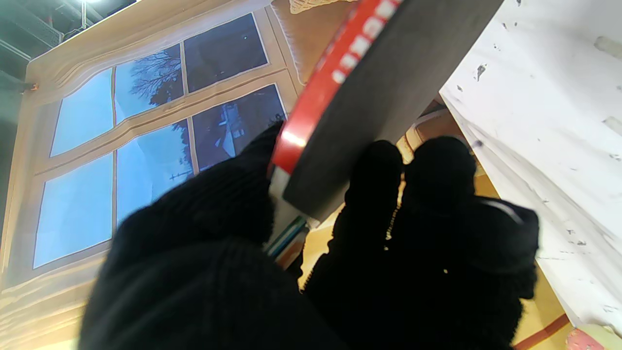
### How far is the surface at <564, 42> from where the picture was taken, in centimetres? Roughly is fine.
Roughly 20 centimetres

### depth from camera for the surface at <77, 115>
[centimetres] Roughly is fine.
Roughly 73 centimetres

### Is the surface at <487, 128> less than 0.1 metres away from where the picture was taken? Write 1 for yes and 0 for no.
0

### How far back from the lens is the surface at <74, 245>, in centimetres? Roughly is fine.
Roughly 56 centimetres

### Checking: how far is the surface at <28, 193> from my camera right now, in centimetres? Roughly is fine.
Roughly 66 centimetres

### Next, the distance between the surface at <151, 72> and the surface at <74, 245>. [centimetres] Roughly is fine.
Roughly 47 centimetres

